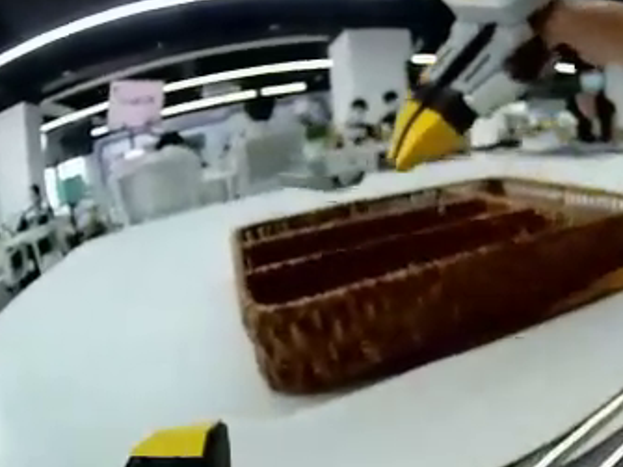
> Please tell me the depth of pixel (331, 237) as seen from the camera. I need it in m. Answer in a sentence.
Pixel (331, 237) lies at roughly 0.367 m from the camera.
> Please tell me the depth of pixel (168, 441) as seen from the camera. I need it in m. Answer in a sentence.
Pixel (168, 441) lies at roughly 0.092 m from the camera.
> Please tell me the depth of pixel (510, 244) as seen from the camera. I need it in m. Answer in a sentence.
Pixel (510, 244) lies at roughly 0.214 m from the camera.
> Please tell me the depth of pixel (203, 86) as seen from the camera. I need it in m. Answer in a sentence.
Pixel (203, 86) lies at roughly 4.857 m from the camera.
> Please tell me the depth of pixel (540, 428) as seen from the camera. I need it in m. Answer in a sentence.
Pixel (540, 428) lies at roughly 0.131 m from the camera.
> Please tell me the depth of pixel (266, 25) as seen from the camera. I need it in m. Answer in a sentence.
Pixel (266, 25) lies at roughly 4.340 m from the camera.
